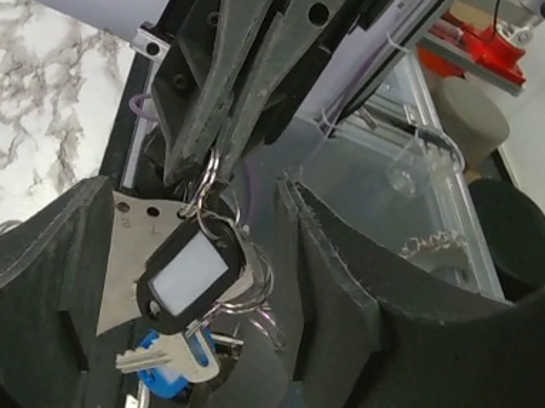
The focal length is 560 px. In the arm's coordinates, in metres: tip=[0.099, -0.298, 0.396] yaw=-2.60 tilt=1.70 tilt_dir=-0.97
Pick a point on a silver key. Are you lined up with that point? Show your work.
Silver key: at (170, 350)
Going straight down, the gripper lands at: (143, 261)
Gap right in the picture ≈ 0.023 m
Gap up in the picture ≈ -0.009 m
Picture right, in the arm's axes = (cos(yaw), sin(yaw)) = (cos(-2.60), sin(-2.60)) = (-0.857, -0.516)
Picture up, in the arm's axes = (-sin(yaw), cos(yaw)) = (0.516, -0.857)
Move = gap right * picture right + gap up * picture up = 0.023 * (-0.857, -0.516) + (-0.009) * (0.516, -0.857) = (-0.024, -0.004) m
Target = tip + move = (0.099, -0.298) + (-0.024, -0.004) = (0.075, -0.302) m
Distance to move = sqrt((-0.024)^2 + (-0.004)^2) = 0.024 m
Lined up (within 0.02 m)? 0.024 >= 0.02, so no
